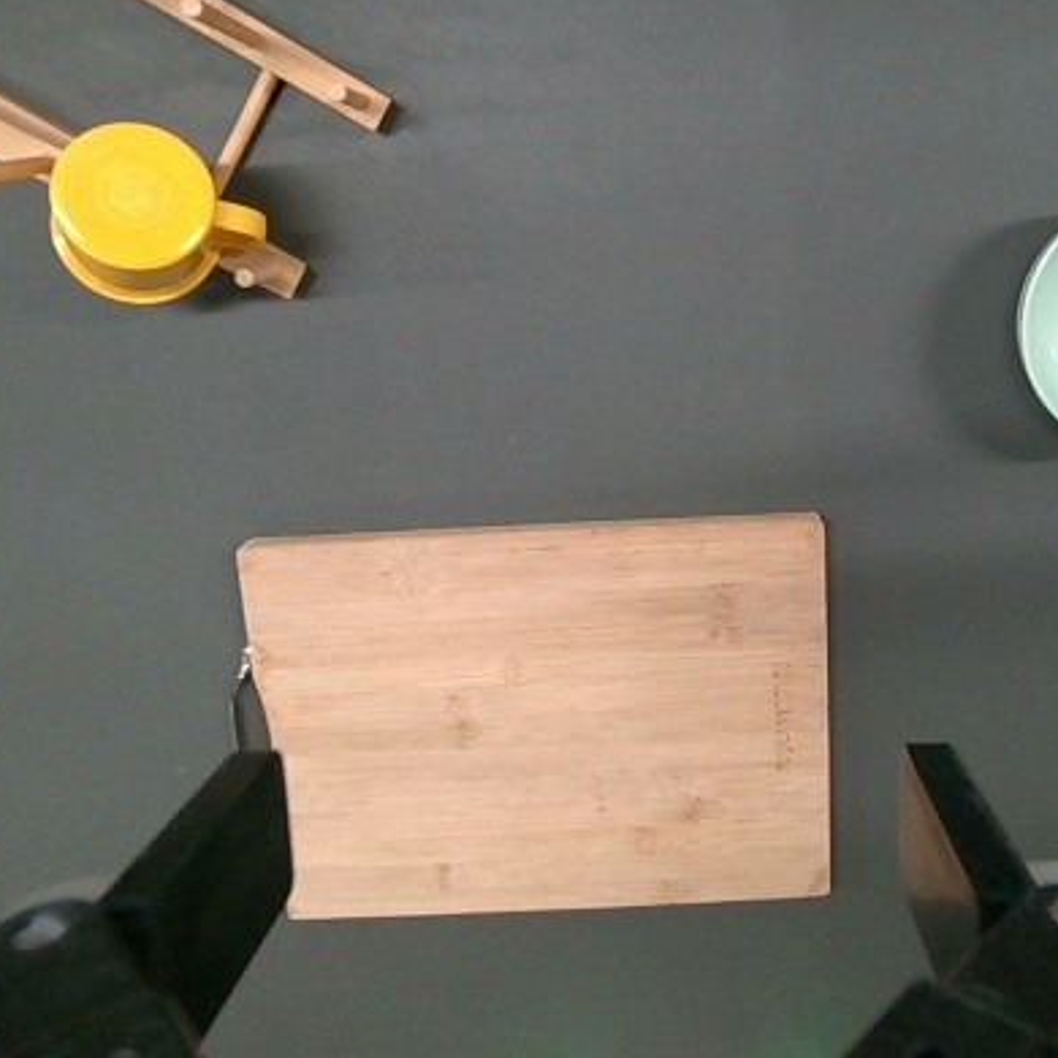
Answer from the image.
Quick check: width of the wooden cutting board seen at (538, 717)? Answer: 0.324m
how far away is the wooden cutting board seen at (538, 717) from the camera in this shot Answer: 0.609m
